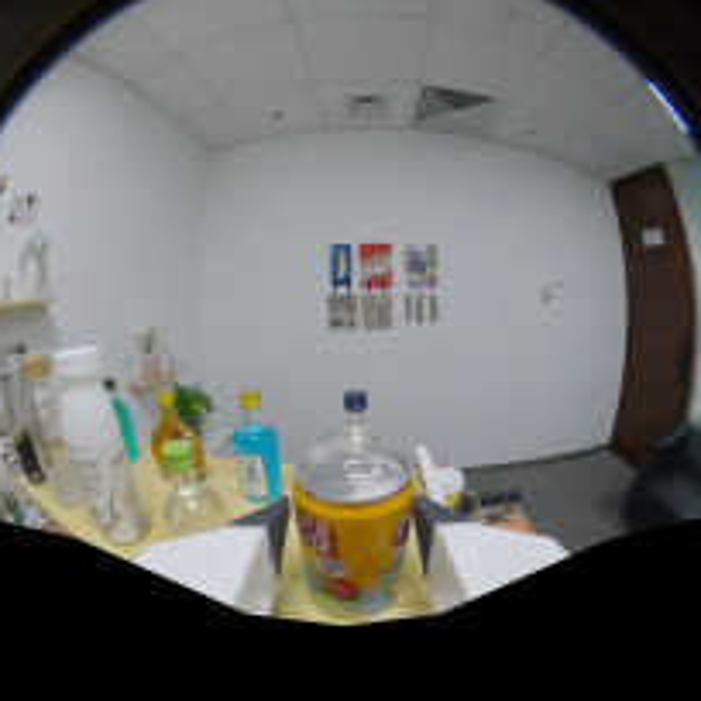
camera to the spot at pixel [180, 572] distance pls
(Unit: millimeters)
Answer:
About 54 millimeters.
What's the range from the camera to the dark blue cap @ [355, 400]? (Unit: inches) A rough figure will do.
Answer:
About 9 inches.
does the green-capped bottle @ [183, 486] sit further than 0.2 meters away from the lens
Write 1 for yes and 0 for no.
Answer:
0
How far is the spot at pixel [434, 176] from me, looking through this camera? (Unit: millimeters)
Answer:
About 1754 millimeters.
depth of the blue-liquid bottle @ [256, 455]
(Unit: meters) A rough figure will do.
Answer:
About 0.22 meters.
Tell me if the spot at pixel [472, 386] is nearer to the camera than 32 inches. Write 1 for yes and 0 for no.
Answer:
0
